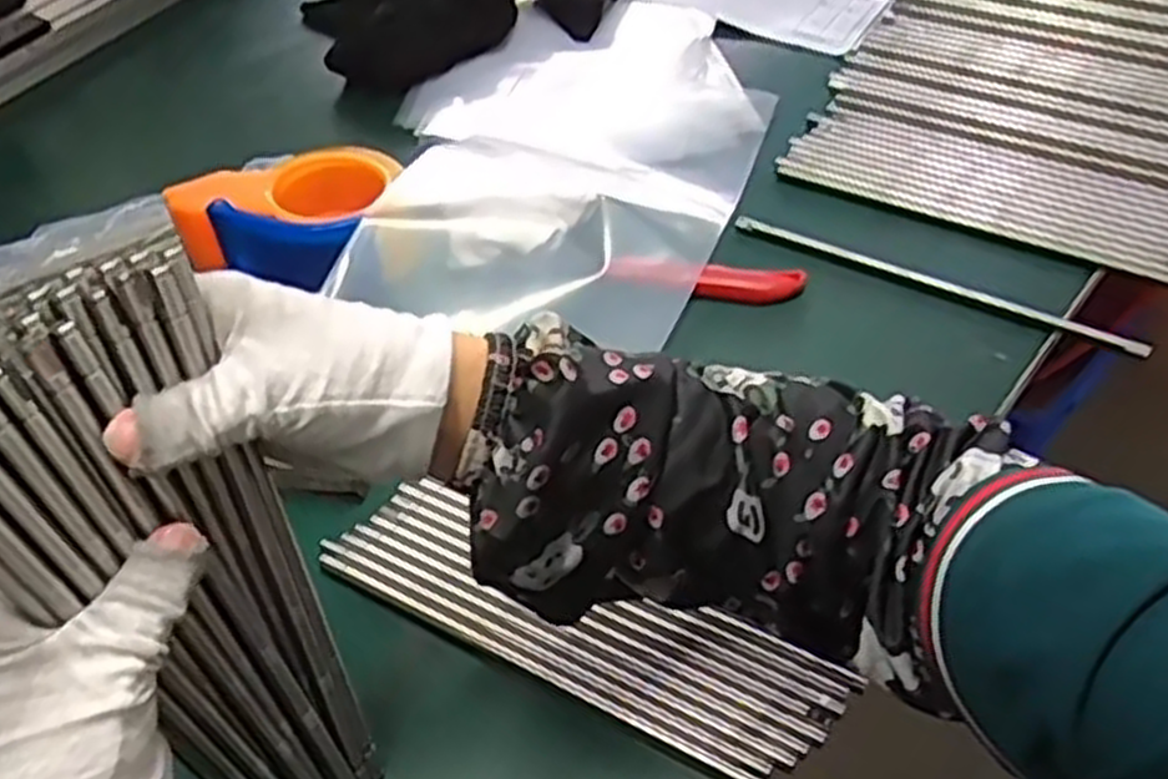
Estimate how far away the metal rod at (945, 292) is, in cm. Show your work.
Edges: (735, 224), (1150, 353)
Actual span ≈ 25.7 cm
Span in the image = sqrt((1150 - 735)^2 + (353 - 224)^2) = 435 px
Focal length ≈ 980 px
Distance from the camera = focal length * actual span / span in the image = 980 * 25.7 / 435 = 57.9 cm
